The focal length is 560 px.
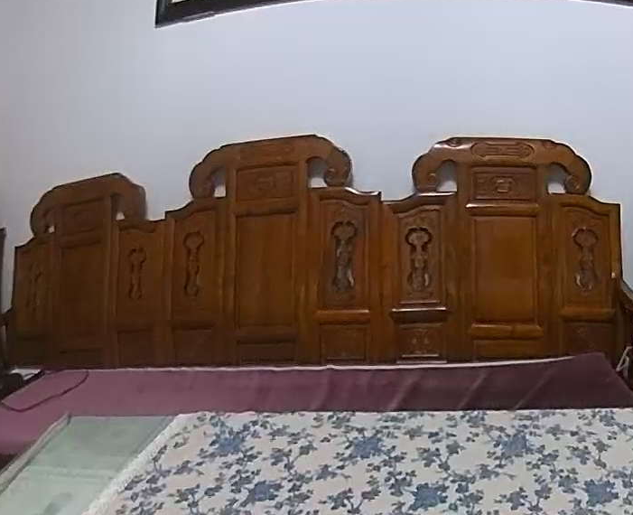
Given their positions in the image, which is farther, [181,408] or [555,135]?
[555,135]

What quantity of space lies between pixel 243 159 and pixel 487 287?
85.1 centimetres

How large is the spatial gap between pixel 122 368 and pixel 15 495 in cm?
101.5

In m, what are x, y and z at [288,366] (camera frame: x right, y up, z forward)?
(-0.084, -0.312, 1.606)

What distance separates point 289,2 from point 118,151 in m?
0.75

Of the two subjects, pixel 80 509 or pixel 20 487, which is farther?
pixel 20 487

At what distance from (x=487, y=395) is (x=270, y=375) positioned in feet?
2.01

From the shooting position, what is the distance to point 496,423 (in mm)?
858

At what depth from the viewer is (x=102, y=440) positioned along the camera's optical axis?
3.091ft

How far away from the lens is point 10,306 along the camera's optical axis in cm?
194.0

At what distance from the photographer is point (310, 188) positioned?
1.70 meters

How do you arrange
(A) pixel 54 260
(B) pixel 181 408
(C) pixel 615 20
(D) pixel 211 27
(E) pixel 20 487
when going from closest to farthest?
(E) pixel 20 487
(B) pixel 181 408
(C) pixel 615 20
(D) pixel 211 27
(A) pixel 54 260

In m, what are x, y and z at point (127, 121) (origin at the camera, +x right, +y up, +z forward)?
(-0.681, 0.501, 1.862)

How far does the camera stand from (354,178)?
1698 mm

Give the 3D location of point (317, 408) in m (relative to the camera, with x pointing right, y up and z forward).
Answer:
(-0.002, -0.350, 1.272)

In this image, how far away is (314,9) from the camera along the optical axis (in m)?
1.68

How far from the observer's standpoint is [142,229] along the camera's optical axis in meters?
1.83

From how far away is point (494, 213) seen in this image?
156.5 cm

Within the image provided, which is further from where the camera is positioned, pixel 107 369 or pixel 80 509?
pixel 107 369

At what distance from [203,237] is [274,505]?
1.20 metres

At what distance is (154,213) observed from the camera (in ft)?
6.11

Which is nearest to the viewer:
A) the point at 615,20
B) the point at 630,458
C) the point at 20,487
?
the point at 630,458

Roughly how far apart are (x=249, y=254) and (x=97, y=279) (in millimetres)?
582
